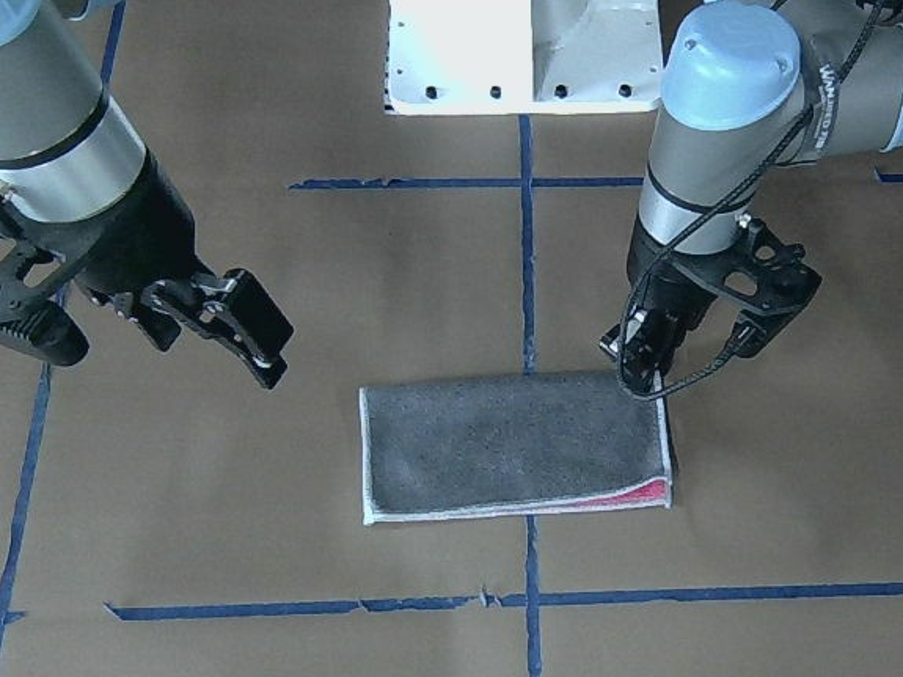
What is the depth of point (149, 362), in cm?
90.4
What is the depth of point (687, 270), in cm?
75.0
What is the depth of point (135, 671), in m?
0.803
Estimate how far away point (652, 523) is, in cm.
86.6
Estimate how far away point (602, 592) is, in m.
0.839
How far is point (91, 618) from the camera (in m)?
0.813
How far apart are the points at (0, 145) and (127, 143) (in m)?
0.061
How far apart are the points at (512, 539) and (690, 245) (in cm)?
27.2
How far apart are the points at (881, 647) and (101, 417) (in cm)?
65.0
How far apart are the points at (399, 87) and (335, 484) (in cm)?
40.1
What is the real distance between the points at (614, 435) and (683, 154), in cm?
27.3
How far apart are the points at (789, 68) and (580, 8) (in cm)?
47.6
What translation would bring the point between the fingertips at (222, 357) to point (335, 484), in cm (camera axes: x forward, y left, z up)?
13.0, -4.4, -8.8
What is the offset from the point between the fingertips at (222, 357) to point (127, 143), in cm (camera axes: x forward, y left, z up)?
-17.3, -1.2, 9.3
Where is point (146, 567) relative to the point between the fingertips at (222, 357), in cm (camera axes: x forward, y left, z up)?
9.7, 9.2, -15.2
